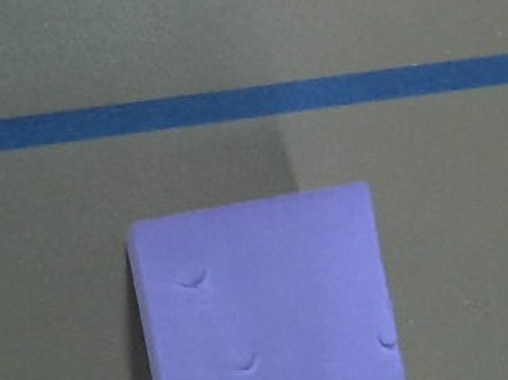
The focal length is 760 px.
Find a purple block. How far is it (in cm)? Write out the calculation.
Location: (266, 307)
Endpoints: (146, 343), (389, 296)
Apparent size = sqrt((389 - 146)**2 + (343 - 296)**2) = 248 px
True size ~ 6.3 cm
Distance from the camera = focal length * true size / apparent size = 760 * 6.3 / 248 = 19.3 cm
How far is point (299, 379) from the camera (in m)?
0.190
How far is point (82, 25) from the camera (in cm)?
24.4
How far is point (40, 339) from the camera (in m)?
0.244
